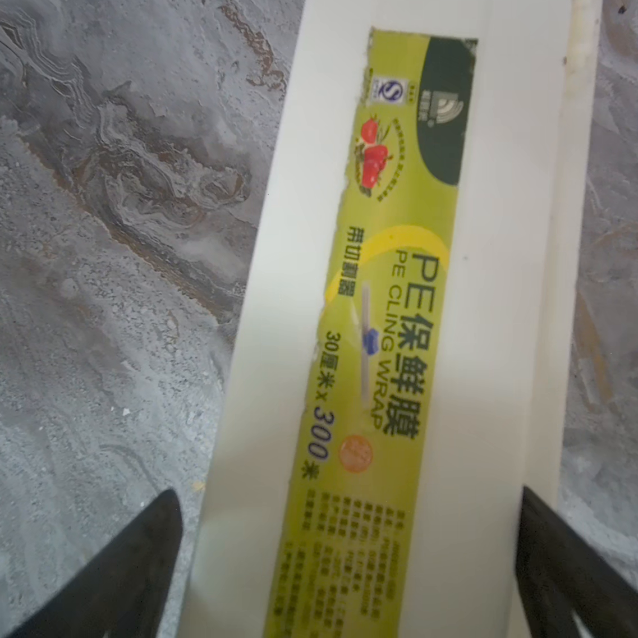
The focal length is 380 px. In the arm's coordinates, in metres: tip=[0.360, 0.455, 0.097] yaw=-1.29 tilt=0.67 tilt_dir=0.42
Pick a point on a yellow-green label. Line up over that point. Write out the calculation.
Yellow-green label: pixel (384, 313)
Going straight down, the gripper lands at: (349, 511)
Error right in the image: about 0.009 m
Error up in the image: about 0.045 m
Image right, in the arm's axes = (cos(yaw), sin(yaw)) = (cos(-1.29), sin(-1.29)) = (0.277, -0.961)
Image up, in the arm's axes = (-sin(yaw), cos(yaw)) = (0.961, 0.277)
Move = error right * image right + error up * image up = 0.009 * (0.277, -0.961) + 0.045 * (0.961, 0.277) = (0.046, 0.004) m
New position = tip + move = (0.360, 0.455) + (0.046, 0.004) = (0.406, 0.459) m
Distance to move = sqrt(0.046^2 + 0.004^2) = 0.046 m
Already lined up (within 0.02 m)? 0.046 >= 0.02, so no
